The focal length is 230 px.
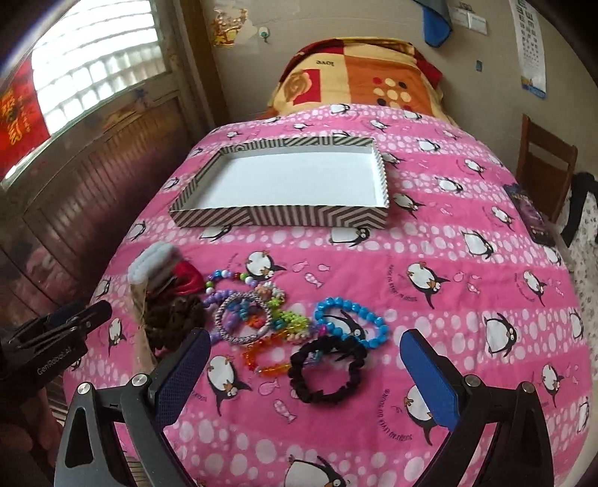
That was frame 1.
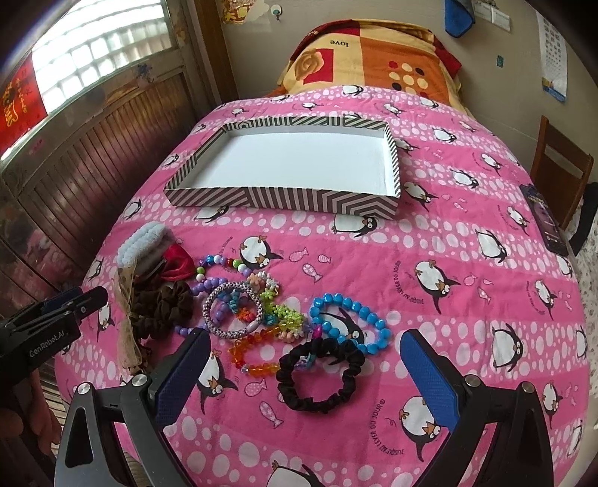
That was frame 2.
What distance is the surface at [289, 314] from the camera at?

8.0 in

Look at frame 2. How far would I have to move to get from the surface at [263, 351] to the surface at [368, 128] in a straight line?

15.5 in

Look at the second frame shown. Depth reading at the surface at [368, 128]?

13.9 in

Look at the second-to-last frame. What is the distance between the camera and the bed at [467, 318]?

7.6 in

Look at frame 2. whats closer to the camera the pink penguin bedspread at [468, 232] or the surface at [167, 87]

The pink penguin bedspread at [468, 232]

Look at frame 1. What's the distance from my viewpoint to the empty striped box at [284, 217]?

11.5 in

